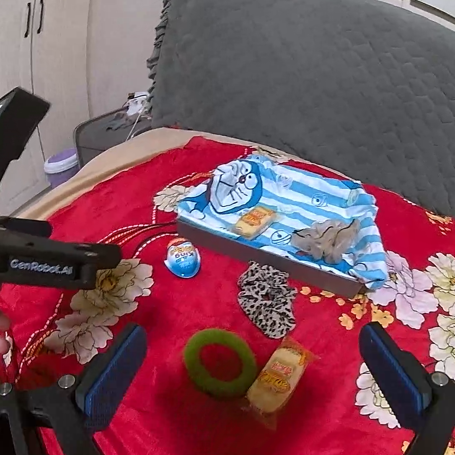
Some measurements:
The breadth of the scrunchie is about 6.9 centimetres.
Checking the red floral blanket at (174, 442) against the grey quilted headboard, the farther from the camera turns out to be the grey quilted headboard.
The distance separating the grey quilted headboard at (351, 83) and the scrunchie at (265, 295) is roughly 63.7 centimetres.
